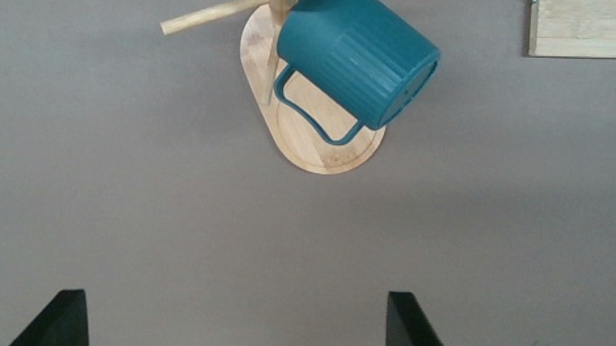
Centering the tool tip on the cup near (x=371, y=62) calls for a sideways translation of 0.08 m right.
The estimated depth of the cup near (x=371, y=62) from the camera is 0.34 m.
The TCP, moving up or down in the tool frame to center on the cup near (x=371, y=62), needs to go 0.09 m up.
